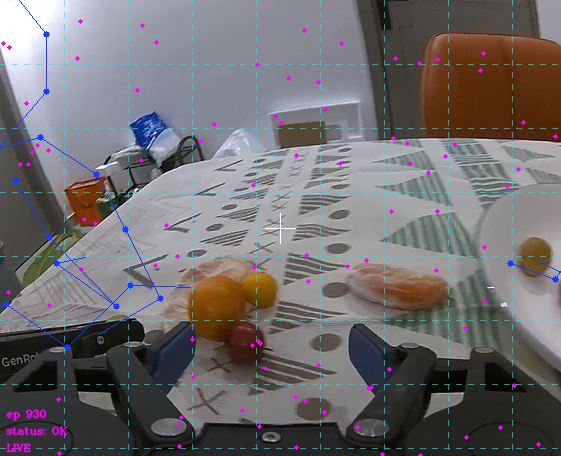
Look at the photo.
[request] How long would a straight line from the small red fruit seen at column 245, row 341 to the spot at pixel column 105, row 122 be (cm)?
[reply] about 228.5 cm
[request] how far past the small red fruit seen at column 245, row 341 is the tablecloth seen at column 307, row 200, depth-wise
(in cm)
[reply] about 15.4 cm
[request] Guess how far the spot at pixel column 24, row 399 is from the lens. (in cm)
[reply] about 5.1 cm
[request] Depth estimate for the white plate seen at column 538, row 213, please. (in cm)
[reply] about 21.4 cm
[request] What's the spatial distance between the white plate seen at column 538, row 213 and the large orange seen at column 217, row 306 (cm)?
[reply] about 24.9 cm
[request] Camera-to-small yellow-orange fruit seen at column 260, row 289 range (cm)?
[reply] about 23.0 cm
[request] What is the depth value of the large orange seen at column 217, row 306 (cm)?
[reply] about 20.4 cm
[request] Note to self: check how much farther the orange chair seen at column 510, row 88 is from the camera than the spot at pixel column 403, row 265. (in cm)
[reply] about 34.0 cm
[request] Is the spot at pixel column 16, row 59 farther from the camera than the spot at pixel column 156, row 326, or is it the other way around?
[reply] the spot at pixel column 16, row 59
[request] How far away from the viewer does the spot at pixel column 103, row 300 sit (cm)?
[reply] about 27.9 cm
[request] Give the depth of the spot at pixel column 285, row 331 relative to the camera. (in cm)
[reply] about 21.4 cm
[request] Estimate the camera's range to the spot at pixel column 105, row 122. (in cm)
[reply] about 201.1 cm
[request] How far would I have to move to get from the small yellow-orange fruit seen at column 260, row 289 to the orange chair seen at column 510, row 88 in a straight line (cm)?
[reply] about 71.0 cm
